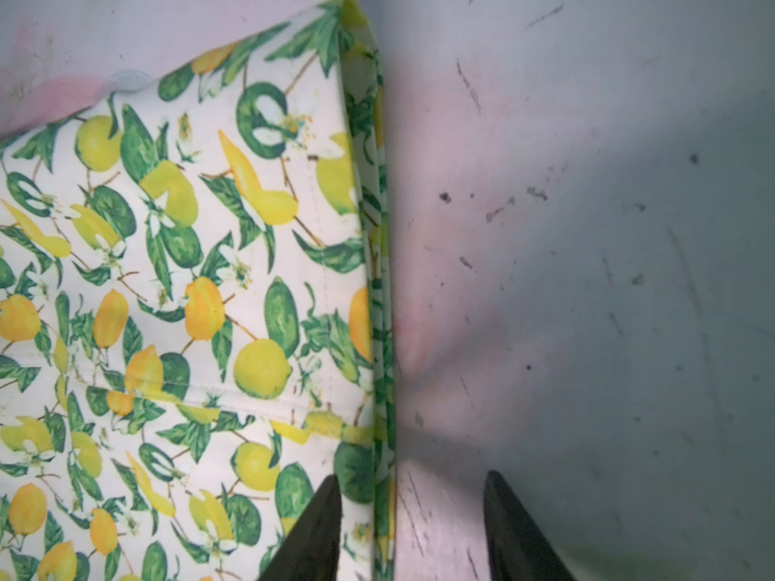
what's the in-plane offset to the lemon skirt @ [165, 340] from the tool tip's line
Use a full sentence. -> The planar move that aligns the end effector with the lemon skirt @ [165, 340] is 10.0 cm to the left and 1.2 cm up.
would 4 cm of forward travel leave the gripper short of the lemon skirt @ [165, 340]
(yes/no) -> yes
